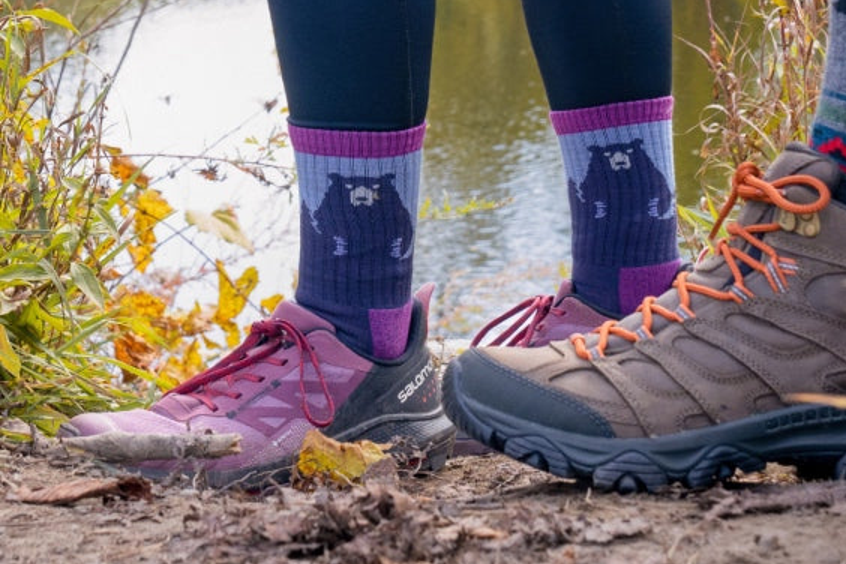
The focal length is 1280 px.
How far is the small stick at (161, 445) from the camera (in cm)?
140.7
